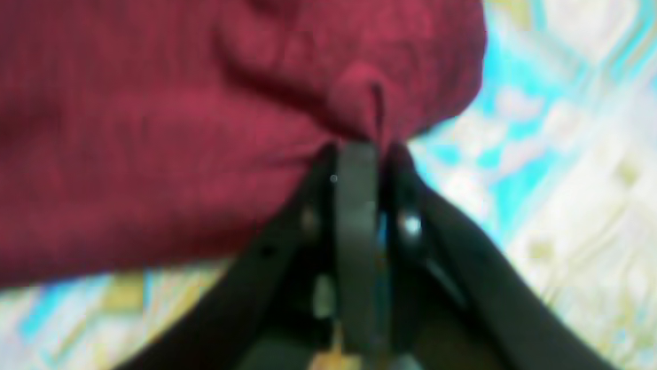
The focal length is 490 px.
Q: Which of the point at (425, 196) and the point at (64, 216) is at the greater distance from the camera?
A: point at (64, 216)
Q: depth check: the point at (284, 365) vs the cloth near (68, 66), which is farther
A: cloth near (68, 66)
Q: distance from camera to the point at (201, 7)? Measure in cm. Number only.
A: 14.7
Q: distance camera the point at (403, 107)
Measure in cm. Number only.
A: 12.7
Q: Please estimate how far the point at (64, 216) lies from the point at (284, 365). Measure in cm. Number only.
A: 9.2
Q: The point at (268, 92) is how far from the camera? Measure in cm. Number only.
A: 14.1
